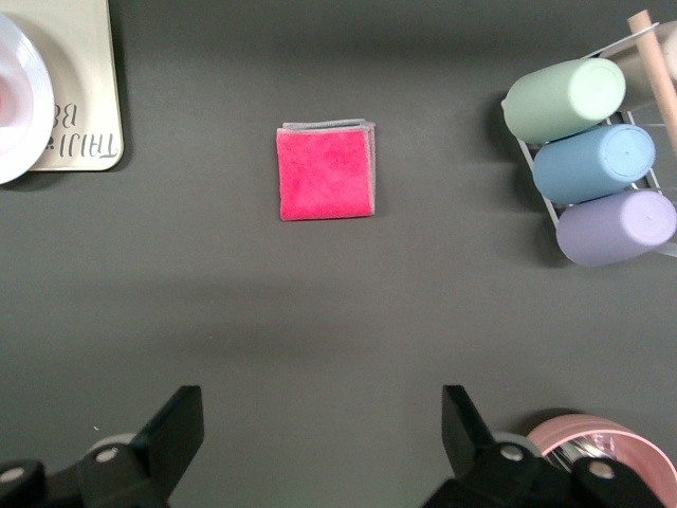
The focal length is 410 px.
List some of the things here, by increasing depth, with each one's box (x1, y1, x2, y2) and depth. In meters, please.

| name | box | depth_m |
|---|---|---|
| green cup | [501, 58, 625, 144] | 0.365 |
| blue cup | [533, 124, 656, 204] | 0.372 |
| purple cup | [556, 190, 677, 267] | 0.388 |
| pink folded cloth | [277, 120, 376, 221] | 0.508 |
| beige tray | [0, 0, 123, 171] | 0.519 |
| pink cup | [528, 414, 677, 508] | 0.520 |
| white plate | [0, 14, 55, 184] | 0.526 |

